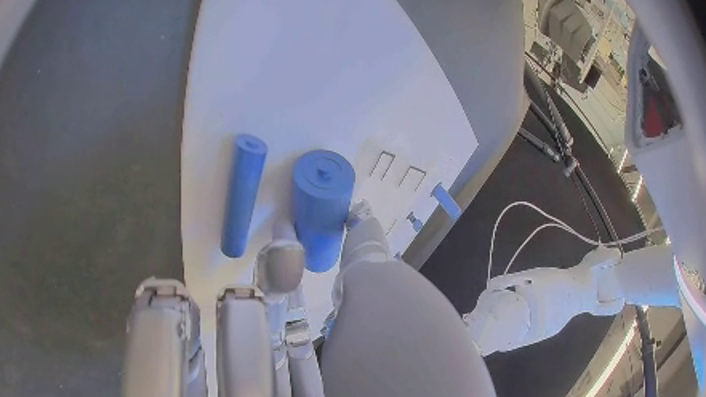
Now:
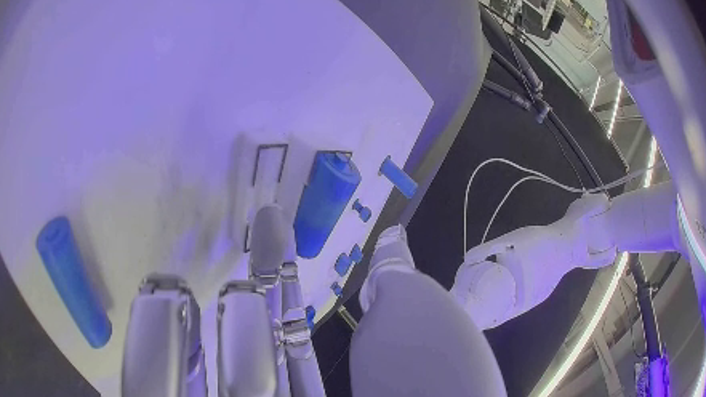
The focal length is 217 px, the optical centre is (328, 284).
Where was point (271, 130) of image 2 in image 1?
[385, 141]
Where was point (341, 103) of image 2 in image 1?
[424, 134]
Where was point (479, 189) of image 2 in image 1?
[506, 227]
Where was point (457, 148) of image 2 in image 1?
[489, 186]
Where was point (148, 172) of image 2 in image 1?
[319, 136]
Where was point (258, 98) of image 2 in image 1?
[387, 117]
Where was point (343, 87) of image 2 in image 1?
[428, 123]
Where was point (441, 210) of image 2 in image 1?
[468, 241]
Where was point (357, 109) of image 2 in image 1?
[431, 140]
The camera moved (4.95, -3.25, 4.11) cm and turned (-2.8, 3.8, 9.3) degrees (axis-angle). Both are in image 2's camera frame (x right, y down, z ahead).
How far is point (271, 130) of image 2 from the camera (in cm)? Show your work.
In image 1: (385, 141)
Lens distortion: too large to triangulate
Estimated depth ≈ 10.3 cm
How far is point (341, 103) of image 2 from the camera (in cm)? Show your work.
In image 1: (424, 134)
Lens distortion: too large to triangulate
Estimated depth ≈ 13.0 cm
